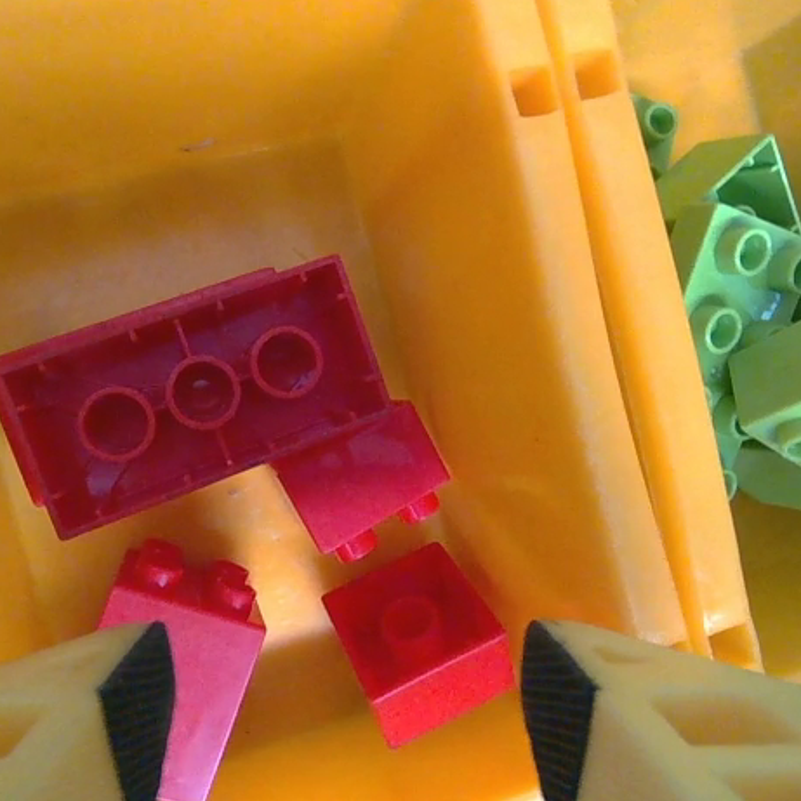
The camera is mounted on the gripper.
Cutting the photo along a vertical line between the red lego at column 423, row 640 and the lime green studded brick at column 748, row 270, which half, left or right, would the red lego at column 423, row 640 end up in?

left

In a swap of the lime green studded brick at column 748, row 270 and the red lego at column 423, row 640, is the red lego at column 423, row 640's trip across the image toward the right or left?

right

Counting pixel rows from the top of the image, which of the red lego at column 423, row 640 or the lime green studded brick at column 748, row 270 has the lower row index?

the lime green studded brick

